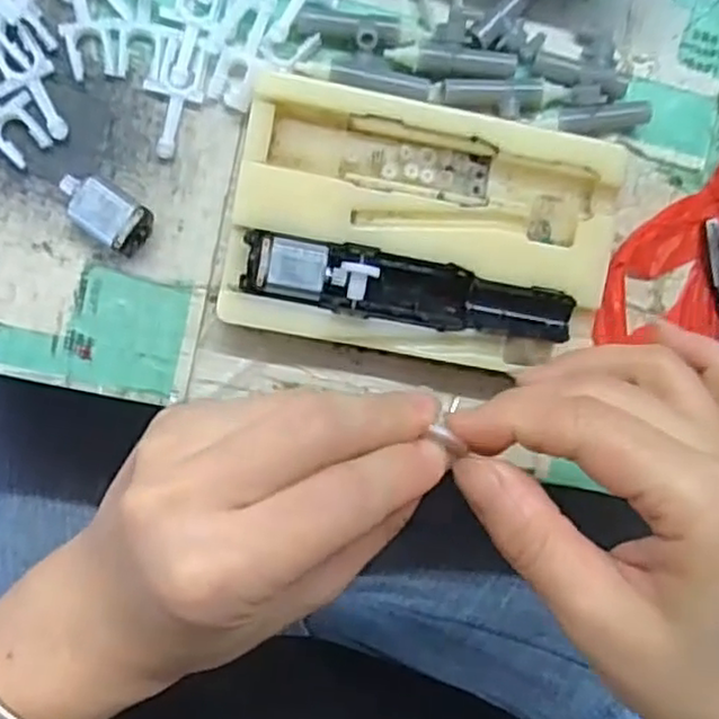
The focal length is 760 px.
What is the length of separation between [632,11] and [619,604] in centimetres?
22.7

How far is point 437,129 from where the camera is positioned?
0.889 ft

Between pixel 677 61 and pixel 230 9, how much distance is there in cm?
17.3

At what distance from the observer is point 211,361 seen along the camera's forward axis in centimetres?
28.7

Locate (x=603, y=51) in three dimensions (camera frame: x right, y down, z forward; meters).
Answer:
(0.092, -0.117, 0.287)

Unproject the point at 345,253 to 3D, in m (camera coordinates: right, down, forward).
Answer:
(-0.005, -0.038, 0.269)

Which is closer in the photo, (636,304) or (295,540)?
(295,540)

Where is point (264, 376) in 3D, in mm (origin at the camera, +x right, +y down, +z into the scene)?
(-37, 7, 290)

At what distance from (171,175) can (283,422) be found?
0.138 metres

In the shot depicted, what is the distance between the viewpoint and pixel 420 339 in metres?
0.275

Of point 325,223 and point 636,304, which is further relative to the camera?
point 636,304

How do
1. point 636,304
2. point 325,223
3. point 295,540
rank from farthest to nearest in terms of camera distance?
point 636,304
point 325,223
point 295,540

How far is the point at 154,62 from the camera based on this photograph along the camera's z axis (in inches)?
10.79

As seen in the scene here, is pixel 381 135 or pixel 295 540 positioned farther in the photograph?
pixel 381 135

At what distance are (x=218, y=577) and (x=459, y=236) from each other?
155mm

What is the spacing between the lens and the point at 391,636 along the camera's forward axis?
1.332ft

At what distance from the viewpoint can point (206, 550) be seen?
170 mm

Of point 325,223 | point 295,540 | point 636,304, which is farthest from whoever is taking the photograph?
point 636,304

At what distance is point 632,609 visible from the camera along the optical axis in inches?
7.29

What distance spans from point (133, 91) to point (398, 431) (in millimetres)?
168

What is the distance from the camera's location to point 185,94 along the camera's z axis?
0.276 metres

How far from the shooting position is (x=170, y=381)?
0.284m

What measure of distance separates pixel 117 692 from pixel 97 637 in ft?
0.056
